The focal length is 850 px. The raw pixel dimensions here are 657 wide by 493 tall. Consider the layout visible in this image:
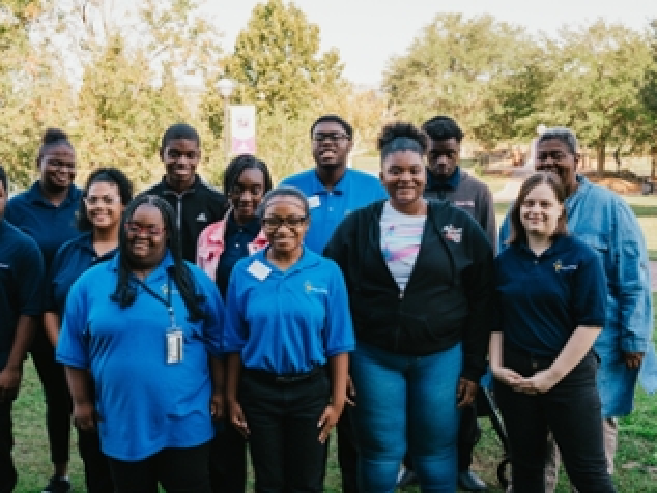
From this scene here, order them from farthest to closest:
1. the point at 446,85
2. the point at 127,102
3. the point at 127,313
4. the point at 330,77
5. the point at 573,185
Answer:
the point at 446,85 > the point at 330,77 > the point at 127,102 > the point at 573,185 > the point at 127,313

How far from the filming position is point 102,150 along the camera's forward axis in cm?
2710

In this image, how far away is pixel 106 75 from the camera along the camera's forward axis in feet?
88.4

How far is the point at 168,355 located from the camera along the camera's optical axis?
333 centimetres

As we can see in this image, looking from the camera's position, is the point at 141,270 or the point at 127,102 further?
the point at 127,102

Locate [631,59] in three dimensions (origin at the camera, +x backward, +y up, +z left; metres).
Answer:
(-57.67, 12.54, -20.18)

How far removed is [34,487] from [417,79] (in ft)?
254

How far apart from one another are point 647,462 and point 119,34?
25442 millimetres

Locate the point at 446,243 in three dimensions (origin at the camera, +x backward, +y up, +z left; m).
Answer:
(-3.69, 0.01, -0.51)

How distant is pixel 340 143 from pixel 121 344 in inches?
68.0

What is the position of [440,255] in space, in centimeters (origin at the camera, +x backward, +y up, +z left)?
(-365, -4, -48)

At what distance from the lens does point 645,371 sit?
4351mm

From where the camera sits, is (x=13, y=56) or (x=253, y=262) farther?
(x=13, y=56)

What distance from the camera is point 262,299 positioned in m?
3.43

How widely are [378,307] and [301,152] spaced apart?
2356cm

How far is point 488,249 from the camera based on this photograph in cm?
376

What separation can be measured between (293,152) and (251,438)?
23680 millimetres

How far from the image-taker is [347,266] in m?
3.76

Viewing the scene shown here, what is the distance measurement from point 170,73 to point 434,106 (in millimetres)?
44182

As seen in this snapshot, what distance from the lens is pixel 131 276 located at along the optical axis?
11.1ft

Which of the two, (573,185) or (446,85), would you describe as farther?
(446,85)

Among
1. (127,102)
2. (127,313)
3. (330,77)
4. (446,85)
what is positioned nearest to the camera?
(127,313)

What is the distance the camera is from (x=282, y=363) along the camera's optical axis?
3.43 m
